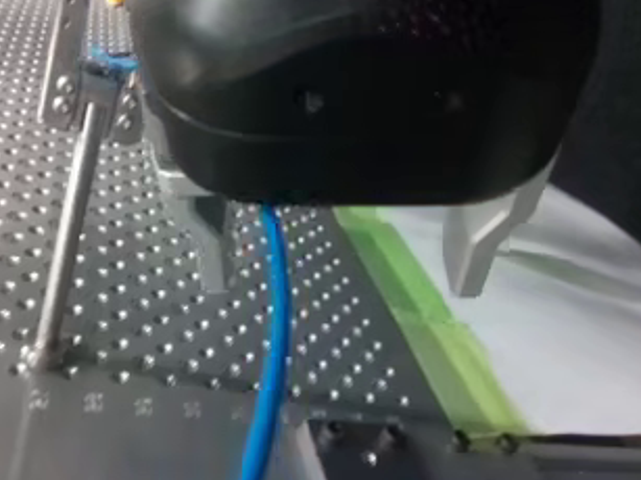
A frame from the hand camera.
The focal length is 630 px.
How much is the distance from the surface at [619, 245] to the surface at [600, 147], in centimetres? 13.8 centimetres
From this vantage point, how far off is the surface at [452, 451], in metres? 0.301 metres
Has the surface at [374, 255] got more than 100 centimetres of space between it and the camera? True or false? false
